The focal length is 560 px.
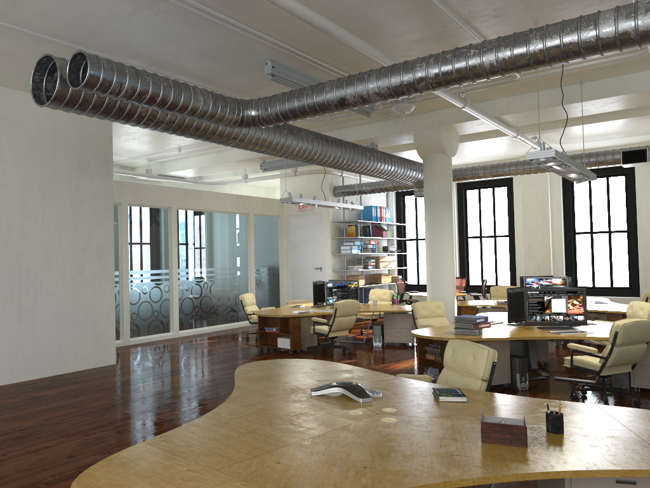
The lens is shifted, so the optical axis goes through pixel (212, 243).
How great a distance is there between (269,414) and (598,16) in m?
4.01

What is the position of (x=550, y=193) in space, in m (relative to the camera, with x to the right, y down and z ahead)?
(9.04, -1.35, 15.07)

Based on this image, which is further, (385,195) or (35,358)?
(385,195)

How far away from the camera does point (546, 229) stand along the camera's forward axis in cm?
1498

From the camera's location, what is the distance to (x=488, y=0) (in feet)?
19.3

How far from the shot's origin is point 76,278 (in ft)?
30.5

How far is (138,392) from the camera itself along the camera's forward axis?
7674 mm

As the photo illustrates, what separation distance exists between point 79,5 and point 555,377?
7929 millimetres

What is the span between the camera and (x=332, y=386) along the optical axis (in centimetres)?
425

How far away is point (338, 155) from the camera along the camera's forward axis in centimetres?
939

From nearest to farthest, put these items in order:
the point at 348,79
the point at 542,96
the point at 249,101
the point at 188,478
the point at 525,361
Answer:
1. the point at 188,478
2. the point at 348,79
3. the point at 249,101
4. the point at 525,361
5. the point at 542,96

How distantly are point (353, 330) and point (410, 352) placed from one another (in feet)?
11.2

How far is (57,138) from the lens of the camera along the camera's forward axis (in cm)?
912

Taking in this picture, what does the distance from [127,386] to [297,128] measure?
181 inches

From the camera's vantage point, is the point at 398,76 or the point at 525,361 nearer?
the point at 398,76

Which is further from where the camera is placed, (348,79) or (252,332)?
(252,332)

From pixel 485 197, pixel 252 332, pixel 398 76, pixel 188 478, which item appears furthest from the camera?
pixel 485 197

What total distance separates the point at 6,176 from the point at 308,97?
187 inches

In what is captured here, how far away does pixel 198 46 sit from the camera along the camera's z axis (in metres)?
7.01

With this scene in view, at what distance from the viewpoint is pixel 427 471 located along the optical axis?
2.72 m

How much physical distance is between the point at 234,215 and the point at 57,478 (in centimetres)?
1078

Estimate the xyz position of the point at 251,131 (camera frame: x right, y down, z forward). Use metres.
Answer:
(0.52, -1.51, 7.61)

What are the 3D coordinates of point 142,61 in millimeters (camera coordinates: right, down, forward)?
(-931, -2426, 7484)
